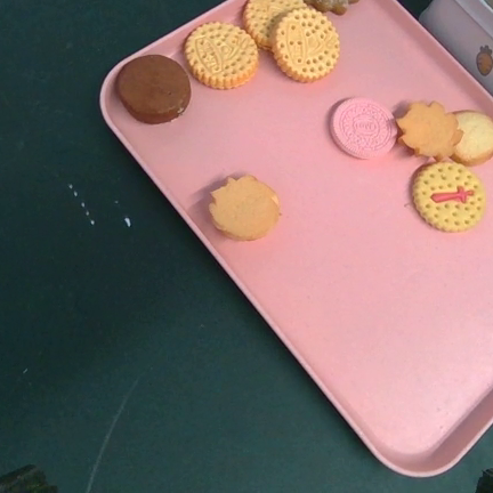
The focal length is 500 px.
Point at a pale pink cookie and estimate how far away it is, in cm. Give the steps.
Position in the image: (364, 127)
Opposite edges: (330, 128), (396, 128)
Size in pixels = 396 − 330 = 66 px
Physical size ≈ 4.4 cm
Distance from the camera = focal length × physical size ÷ size in pixels = 500 × 4.4 ÷ 66 = 33.3 cm
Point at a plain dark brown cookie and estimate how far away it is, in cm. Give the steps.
Position in the image: (153, 87)
Opposite edges: (124, 107), (185, 70)
Size in pixels = √((185 − 124)² + (107 − 70)²) = 71 px
Physical size ≈ 4.4 cm
Distance from the camera = focal length × physical size ÷ size in pixels = 500 × 4.4 ÷ 71 = 31.0 cm
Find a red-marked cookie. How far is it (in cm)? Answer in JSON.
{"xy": [446, 195], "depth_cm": 31.8}
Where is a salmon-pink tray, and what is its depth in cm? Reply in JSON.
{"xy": [413, 333], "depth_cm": 29.5}
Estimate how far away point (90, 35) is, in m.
0.331
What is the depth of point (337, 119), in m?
0.327
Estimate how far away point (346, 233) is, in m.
0.308
